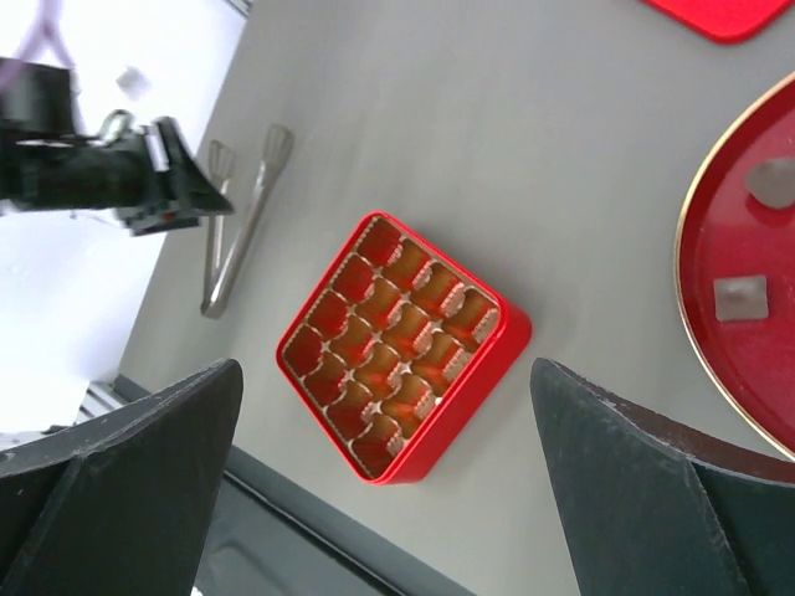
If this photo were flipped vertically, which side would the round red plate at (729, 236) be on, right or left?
right
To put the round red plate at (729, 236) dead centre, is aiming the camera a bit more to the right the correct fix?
yes
